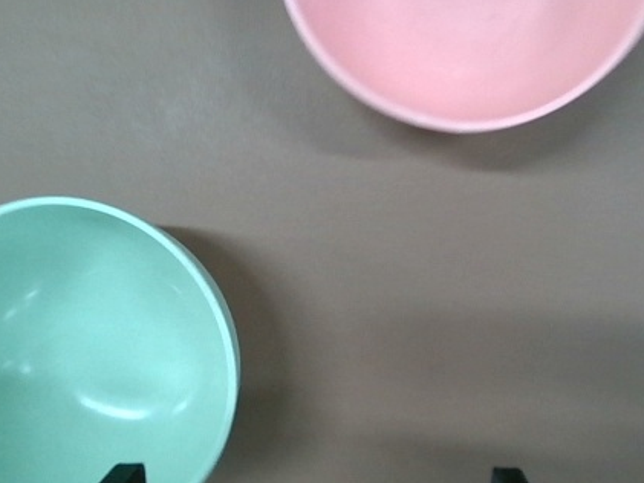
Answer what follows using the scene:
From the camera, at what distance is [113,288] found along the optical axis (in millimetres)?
278

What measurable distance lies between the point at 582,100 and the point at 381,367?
14.8 cm

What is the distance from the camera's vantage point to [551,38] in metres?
0.229

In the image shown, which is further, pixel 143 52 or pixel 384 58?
pixel 143 52

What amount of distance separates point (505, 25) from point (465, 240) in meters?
0.091

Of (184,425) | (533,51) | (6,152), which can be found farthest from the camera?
(6,152)

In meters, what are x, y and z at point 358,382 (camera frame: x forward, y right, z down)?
(0.271, 0.017, 0.065)

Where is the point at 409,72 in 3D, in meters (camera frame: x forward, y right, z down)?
(0.240, 0.035, -0.068)

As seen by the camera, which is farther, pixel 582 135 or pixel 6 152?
pixel 6 152

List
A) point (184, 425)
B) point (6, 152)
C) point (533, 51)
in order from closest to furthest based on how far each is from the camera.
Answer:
1. point (533, 51)
2. point (184, 425)
3. point (6, 152)

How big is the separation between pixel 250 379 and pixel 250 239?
66 mm

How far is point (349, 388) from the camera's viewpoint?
272mm

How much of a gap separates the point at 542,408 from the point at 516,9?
0.173m

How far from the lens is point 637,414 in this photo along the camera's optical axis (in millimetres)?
254

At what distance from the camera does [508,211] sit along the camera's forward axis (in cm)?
25.7

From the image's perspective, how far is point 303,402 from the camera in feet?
0.903

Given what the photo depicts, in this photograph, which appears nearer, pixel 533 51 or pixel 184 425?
pixel 533 51

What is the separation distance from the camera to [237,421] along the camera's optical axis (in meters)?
0.281

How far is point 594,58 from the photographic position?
0.207 m

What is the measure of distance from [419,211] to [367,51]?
2.83 inches

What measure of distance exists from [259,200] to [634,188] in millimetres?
166

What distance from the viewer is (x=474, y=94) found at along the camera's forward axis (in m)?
0.233

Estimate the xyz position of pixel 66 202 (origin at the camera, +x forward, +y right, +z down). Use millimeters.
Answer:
(232, -97, -15)
